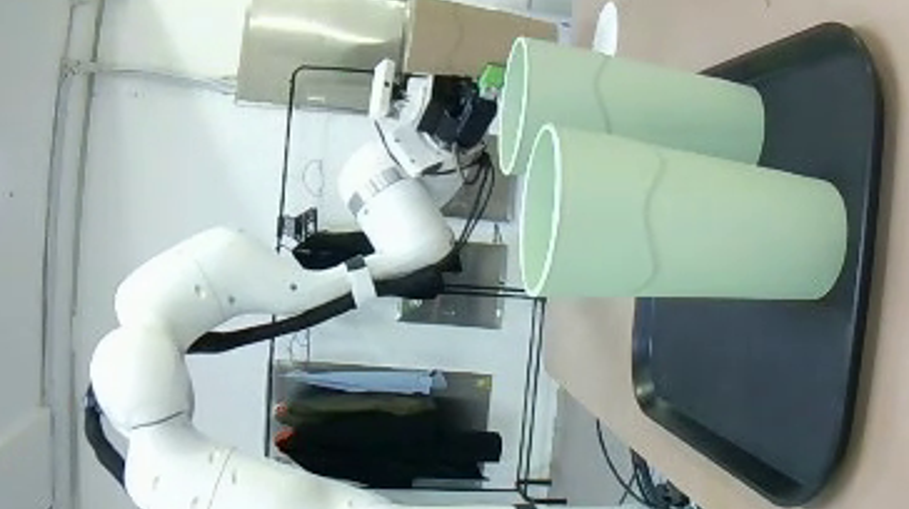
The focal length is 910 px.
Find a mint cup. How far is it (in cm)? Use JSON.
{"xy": [620, 215], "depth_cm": 41.5}
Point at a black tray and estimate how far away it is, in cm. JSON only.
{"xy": [747, 378], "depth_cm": 56.0}
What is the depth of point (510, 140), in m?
0.562
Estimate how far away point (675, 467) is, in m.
0.660
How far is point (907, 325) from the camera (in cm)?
39.3
